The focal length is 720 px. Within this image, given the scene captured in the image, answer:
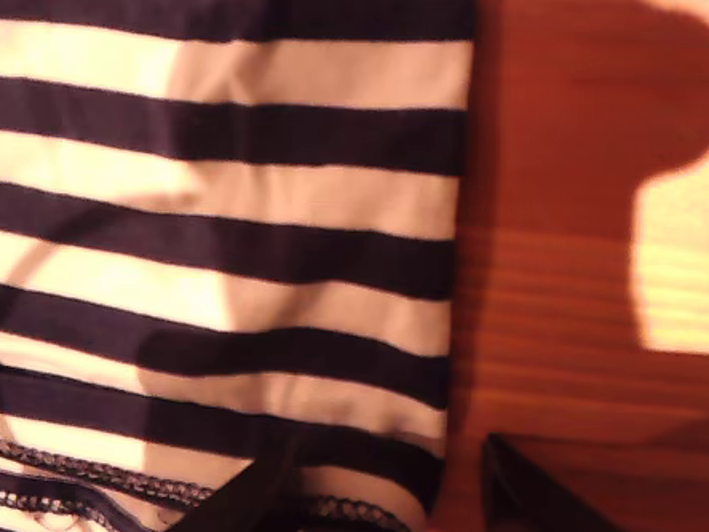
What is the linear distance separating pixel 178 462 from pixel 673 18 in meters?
0.114

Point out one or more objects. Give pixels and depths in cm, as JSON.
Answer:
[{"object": "striped fabric", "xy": [163, 240], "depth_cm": 13.1}]

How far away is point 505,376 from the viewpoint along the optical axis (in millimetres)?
122

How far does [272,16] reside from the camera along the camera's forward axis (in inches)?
4.49

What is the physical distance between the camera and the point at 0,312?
146 mm

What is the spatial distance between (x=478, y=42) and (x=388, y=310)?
0.045m

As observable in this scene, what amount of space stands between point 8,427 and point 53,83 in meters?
0.071

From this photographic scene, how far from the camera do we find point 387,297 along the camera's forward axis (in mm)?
122

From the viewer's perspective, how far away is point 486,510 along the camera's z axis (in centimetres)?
12.2

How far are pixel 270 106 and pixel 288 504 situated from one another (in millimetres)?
64

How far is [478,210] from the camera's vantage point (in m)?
0.115

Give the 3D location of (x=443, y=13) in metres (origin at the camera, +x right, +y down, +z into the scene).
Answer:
(0.013, -0.037, 0.108)

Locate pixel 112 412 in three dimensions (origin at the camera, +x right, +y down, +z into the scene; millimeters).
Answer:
(-48, 29, 144)

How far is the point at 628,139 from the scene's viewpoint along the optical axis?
106mm

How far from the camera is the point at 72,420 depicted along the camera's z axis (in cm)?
14.7

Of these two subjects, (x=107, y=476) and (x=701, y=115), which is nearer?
(x=701, y=115)
